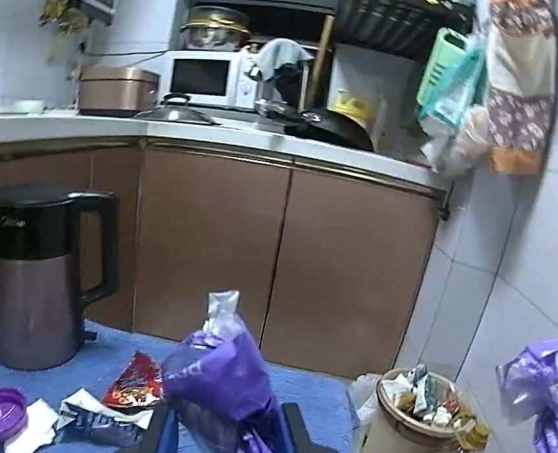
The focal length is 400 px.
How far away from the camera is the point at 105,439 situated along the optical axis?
1.164 ft

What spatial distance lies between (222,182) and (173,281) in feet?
1.16

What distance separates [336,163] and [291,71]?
0.50m

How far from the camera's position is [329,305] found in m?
1.20

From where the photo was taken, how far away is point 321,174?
1127 millimetres

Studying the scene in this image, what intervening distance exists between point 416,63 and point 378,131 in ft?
1.18

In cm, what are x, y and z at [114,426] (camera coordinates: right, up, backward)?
(-17.1, -20.6, -35.4)

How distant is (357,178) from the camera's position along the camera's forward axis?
44.14 inches

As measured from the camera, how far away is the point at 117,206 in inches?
19.69

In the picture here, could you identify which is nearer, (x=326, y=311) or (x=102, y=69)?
(x=326, y=311)

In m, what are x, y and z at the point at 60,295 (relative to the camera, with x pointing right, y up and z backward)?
(-0.288, -0.083, -0.466)

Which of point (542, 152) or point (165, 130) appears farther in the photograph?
point (165, 130)

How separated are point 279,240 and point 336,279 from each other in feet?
0.67

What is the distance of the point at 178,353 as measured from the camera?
11.1 cm

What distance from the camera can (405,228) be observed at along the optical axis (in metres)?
1.14

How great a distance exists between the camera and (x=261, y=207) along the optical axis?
3.806ft

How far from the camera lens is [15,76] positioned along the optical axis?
114.5 centimetres

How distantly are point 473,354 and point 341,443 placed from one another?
0.72 metres

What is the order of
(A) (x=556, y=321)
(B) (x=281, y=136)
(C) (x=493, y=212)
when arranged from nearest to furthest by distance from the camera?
1. (A) (x=556, y=321)
2. (C) (x=493, y=212)
3. (B) (x=281, y=136)

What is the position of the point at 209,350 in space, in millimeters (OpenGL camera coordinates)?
(-20, -36, -111)

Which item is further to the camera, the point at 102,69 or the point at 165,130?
the point at 102,69

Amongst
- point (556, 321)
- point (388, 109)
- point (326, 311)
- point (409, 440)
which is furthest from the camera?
point (388, 109)

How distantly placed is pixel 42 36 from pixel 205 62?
675 millimetres
